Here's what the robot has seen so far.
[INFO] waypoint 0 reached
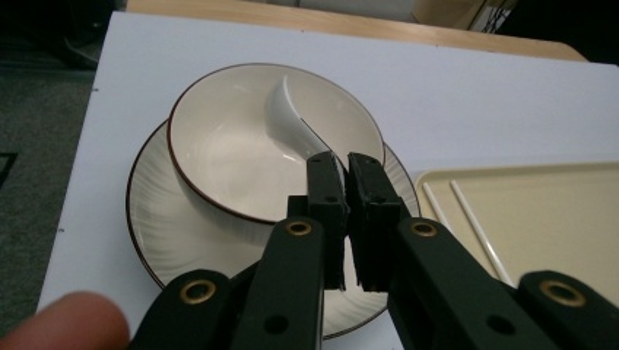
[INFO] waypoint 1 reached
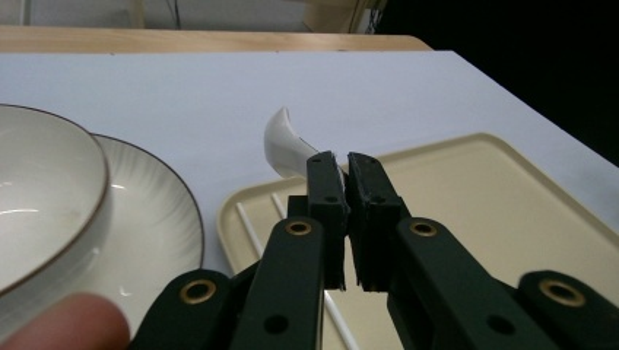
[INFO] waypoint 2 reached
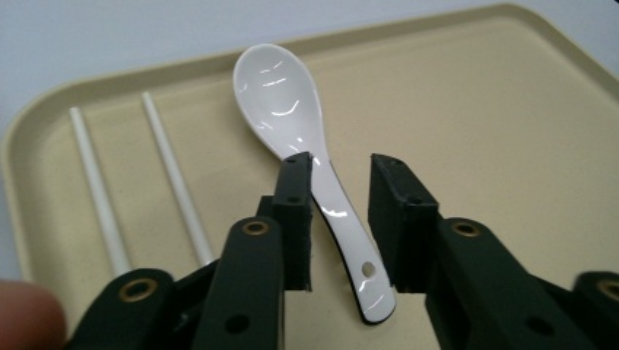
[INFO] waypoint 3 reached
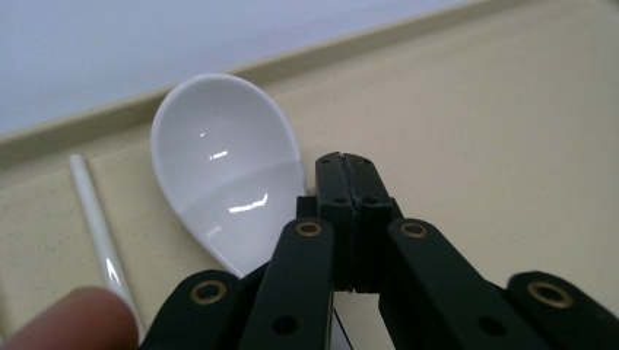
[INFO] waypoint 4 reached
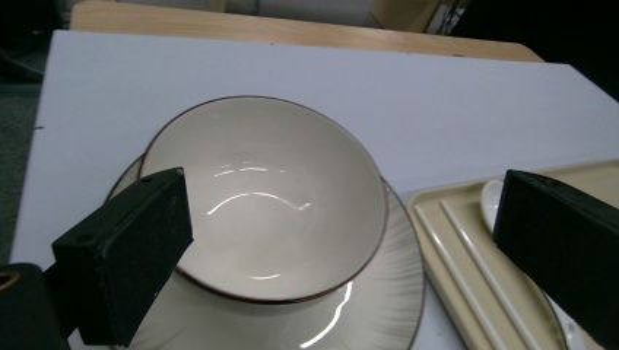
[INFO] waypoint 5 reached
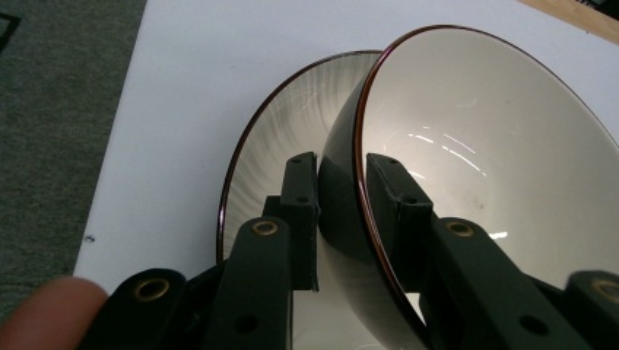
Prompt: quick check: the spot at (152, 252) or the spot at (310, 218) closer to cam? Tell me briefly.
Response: The spot at (310, 218) is the nearer one.

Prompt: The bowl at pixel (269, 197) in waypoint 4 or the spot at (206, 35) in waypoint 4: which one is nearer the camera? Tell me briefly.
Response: It's the bowl at pixel (269, 197) in waypoint 4.

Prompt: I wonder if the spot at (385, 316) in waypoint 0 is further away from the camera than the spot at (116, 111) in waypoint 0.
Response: No

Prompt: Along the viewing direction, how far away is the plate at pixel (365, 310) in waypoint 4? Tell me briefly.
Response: I'd estimate 19.6cm.

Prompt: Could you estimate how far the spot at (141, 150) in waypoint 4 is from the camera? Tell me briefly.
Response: Looks like 22.5cm.

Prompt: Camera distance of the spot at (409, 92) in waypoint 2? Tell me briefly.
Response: Its depth is about 20.1cm.

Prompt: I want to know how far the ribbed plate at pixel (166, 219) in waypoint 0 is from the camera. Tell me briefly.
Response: I'd estimate 18.6cm.

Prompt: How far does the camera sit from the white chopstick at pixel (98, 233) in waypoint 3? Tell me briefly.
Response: About 9.2cm from the camera.

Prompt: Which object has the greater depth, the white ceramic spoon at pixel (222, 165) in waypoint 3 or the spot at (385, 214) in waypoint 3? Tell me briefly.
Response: the white ceramic spoon at pixel (222, 165) in waypoint 3

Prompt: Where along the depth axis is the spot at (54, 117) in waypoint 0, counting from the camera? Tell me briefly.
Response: It's roughly 102.4cm from the lens.

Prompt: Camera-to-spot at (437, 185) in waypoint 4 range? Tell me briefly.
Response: 28.6cm.

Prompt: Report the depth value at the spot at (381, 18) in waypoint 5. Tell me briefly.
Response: I'd say 21.5cm.

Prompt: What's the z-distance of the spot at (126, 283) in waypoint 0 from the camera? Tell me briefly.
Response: That's 17.4cm.

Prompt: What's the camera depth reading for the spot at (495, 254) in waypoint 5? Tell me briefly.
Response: Approximately 6.3cm.

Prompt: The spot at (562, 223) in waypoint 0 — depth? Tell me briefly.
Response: Roughly 28.2cm from the viewpoint.

